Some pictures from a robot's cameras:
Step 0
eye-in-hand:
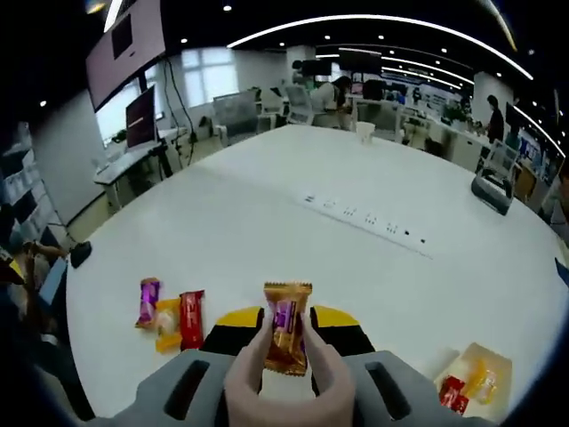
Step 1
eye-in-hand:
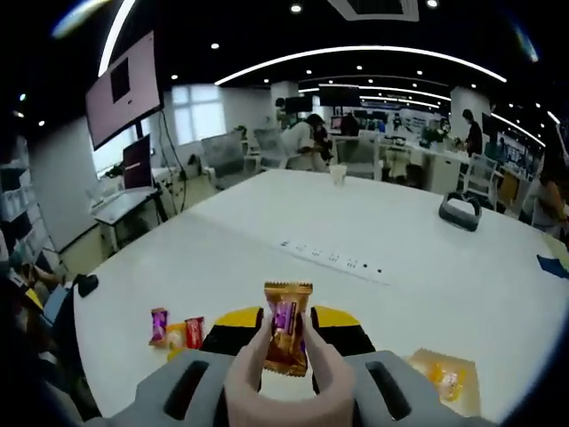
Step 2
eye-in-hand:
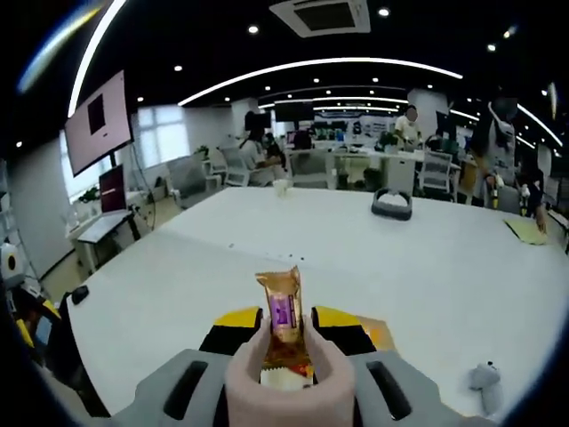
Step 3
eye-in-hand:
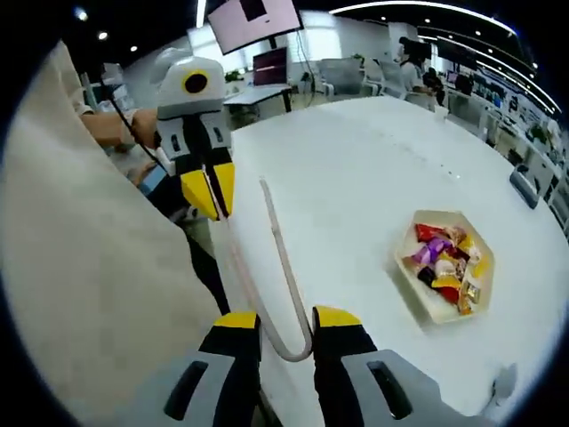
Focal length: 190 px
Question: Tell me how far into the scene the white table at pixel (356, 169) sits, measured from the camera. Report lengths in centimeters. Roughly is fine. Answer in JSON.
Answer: {"estimate_cm": 42}

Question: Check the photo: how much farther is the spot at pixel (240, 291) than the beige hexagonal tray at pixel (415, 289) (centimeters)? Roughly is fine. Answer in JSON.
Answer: {"estimate_cm": 8}

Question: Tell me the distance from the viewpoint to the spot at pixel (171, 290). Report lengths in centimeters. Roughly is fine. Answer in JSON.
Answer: {"estimate_cm": 18}

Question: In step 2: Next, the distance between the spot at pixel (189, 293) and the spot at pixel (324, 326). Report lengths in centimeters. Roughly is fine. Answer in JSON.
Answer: {"estimate_cm": 42}

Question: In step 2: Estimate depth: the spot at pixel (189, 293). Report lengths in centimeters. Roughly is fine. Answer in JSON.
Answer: {"estimate_cm": 39}

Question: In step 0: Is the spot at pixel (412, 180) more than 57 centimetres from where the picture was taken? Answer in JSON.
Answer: {"estimate": false}

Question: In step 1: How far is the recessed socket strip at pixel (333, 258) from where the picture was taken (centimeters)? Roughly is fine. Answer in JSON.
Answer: {"estimate_cm": 40}

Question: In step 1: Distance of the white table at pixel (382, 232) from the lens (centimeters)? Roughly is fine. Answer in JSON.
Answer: {"estimate_cm": 46}

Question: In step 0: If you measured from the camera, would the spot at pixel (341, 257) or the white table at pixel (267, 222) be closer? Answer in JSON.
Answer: {"estimate": "spot at pixel (341, 257)"}

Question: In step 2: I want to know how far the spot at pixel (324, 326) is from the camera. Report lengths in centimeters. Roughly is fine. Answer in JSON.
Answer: {"estimate_cm": 8}

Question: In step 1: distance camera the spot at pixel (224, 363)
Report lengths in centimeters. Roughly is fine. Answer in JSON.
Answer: {"estimate_cm": 5}

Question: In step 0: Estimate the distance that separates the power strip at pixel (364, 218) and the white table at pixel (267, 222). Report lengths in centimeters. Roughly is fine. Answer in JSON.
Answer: {"estimate_cm": 17}

